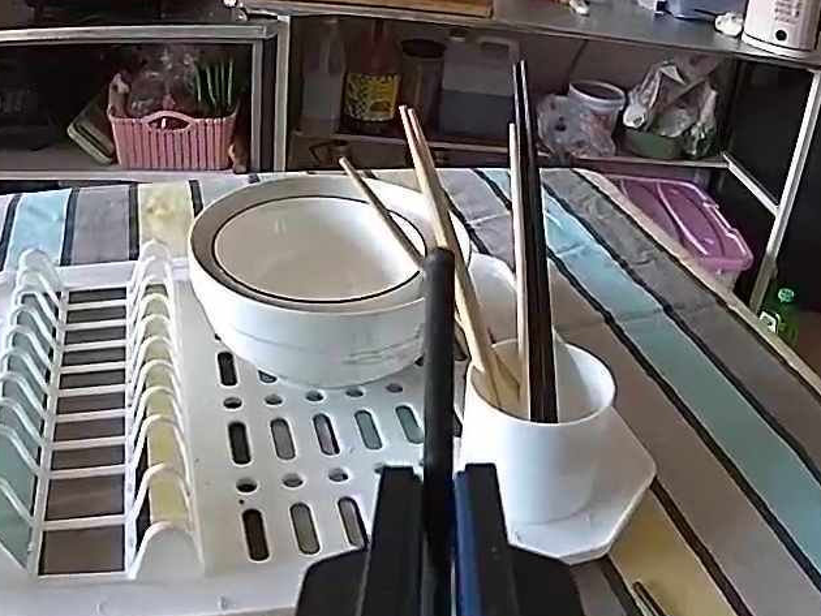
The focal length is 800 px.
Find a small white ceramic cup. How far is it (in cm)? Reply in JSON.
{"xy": [542, 464], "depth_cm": 33.9}
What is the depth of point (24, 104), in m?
1.31
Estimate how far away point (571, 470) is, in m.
0.34
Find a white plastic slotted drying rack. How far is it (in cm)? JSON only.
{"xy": [71, 469], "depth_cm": 35.8}
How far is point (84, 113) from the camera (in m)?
1.33
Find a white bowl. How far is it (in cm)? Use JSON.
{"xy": [339, 322], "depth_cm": 37.5}
